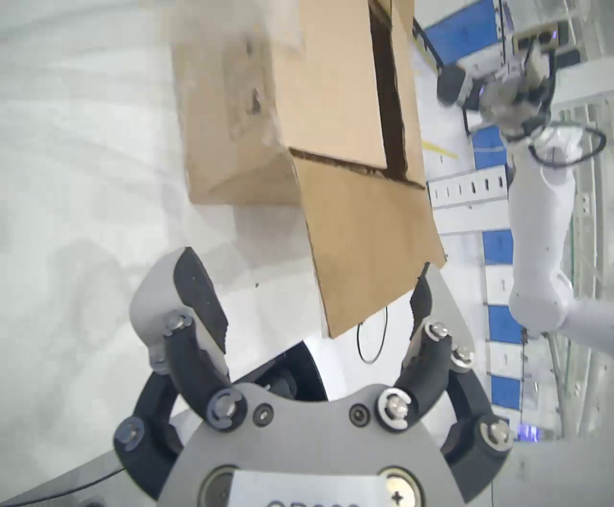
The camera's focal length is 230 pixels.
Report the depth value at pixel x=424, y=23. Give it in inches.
Around 100.4 inches.
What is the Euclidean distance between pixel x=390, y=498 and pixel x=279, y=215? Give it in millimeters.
Around 331 millimeters.
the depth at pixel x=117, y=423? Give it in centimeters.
Around 19.1 centimeters.
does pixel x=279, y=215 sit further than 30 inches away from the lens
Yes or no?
No.
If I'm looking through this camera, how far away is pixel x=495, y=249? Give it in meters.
Around 4.410 meters.
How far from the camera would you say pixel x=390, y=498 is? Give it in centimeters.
Around 4.5 centimeters.
